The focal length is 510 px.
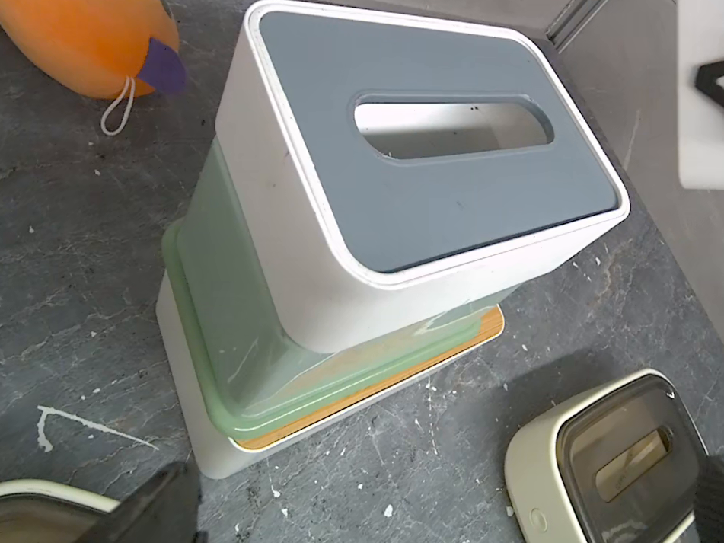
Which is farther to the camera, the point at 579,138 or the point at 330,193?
the point at 579,138

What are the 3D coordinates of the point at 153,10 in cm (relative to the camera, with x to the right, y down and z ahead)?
(-14.9, -18.1, 38.8)

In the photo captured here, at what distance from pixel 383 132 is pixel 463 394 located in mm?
301

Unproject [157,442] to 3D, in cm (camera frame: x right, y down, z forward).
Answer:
(-12.3, 9.7, 36.3)

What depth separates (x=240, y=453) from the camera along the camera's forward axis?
0.296 meters

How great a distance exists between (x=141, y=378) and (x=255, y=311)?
0.174m

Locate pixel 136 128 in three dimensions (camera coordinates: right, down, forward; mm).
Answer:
(-178, -112, 444)

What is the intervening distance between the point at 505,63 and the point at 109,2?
0.277 meters

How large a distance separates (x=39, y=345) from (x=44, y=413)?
40 millimetres

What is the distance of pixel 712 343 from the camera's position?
0.657m

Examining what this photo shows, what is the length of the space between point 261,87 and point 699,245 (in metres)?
0.790

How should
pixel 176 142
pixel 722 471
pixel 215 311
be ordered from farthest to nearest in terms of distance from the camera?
1. pixel 176 142
2. pixel 215 311
3. pixel 722 471

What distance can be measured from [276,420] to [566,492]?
23.1 centimetres

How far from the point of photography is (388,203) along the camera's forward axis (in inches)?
7.25

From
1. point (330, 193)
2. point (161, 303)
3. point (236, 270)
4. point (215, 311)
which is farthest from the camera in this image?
point (161, 303)

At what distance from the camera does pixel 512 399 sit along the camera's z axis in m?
0.483

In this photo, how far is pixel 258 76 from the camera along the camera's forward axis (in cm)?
18.9

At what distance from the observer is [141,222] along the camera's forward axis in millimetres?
415

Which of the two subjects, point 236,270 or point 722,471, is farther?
point 236,270

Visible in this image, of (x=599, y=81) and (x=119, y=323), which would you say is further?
(x=599, y=81)

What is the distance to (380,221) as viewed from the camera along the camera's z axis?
179 mm

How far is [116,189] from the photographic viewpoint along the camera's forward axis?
417mm

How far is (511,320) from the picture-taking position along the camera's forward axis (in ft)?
1.716
